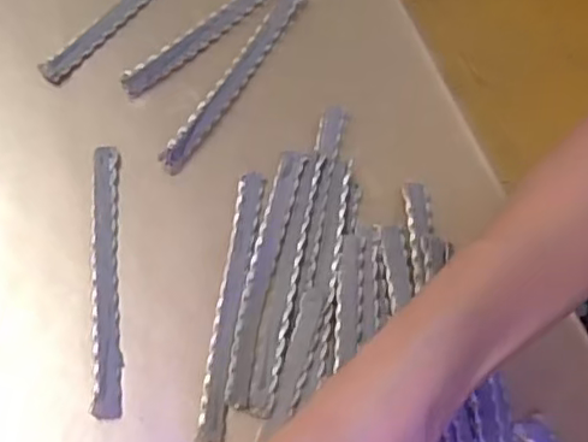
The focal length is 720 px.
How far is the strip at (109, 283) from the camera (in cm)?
35.8
